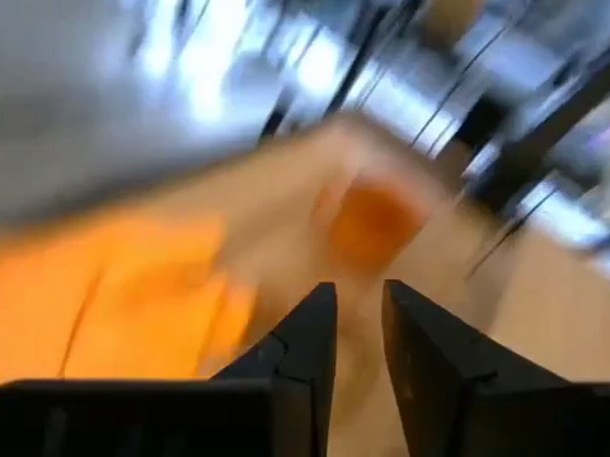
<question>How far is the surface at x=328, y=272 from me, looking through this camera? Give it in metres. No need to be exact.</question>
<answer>0.5</answer>
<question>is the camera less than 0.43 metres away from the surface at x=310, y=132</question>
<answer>No</answer>
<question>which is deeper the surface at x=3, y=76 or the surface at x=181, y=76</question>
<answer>surface at x=181, y=76</answer>
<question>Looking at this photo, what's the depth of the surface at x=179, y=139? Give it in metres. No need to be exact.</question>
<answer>2.0</answer>
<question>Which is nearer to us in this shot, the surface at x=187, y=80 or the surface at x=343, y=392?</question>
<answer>surface at x=343, y=392</answer>
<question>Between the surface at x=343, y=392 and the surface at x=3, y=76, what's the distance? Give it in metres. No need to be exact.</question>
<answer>2.1</answer>
